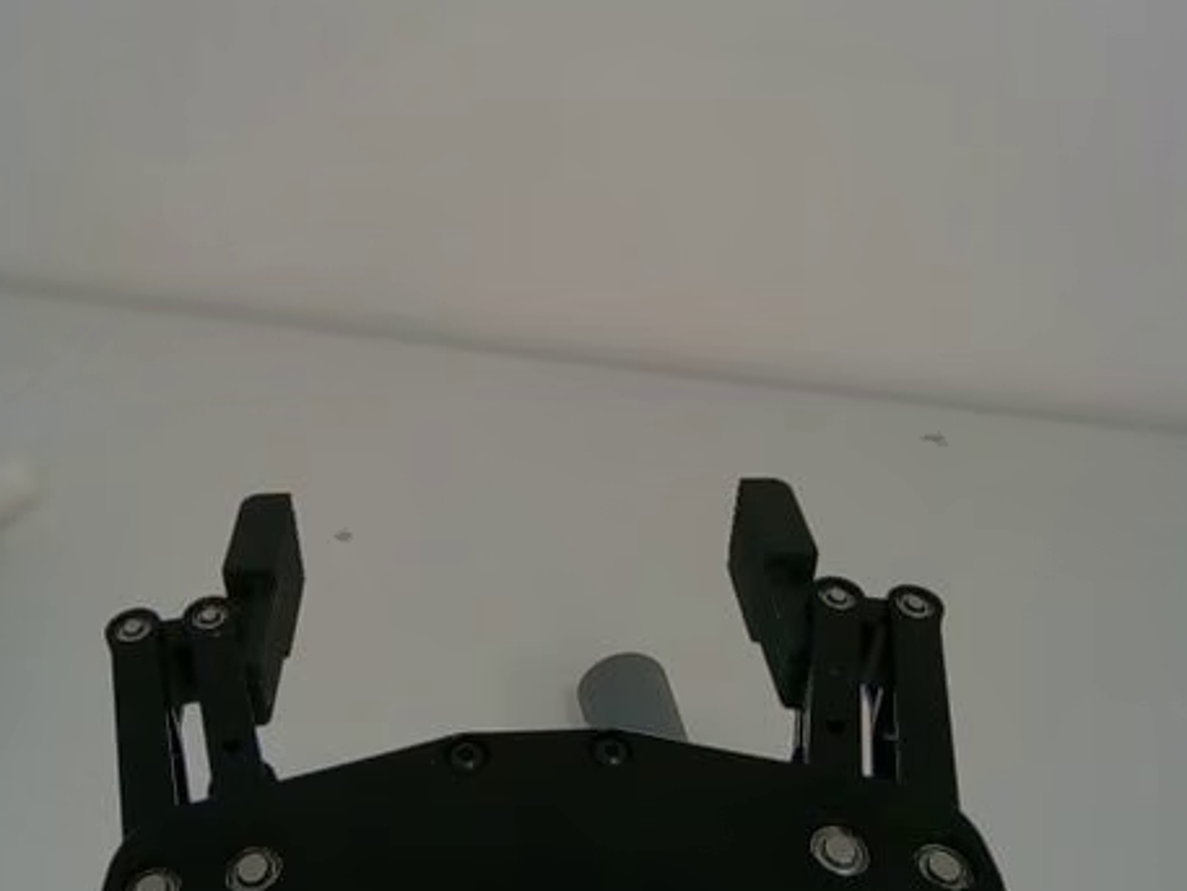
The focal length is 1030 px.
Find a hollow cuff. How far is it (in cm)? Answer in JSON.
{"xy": [627, 692], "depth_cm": 29.9}
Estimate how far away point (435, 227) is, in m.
0.476
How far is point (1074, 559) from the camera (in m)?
0.382
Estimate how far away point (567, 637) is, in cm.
34.2
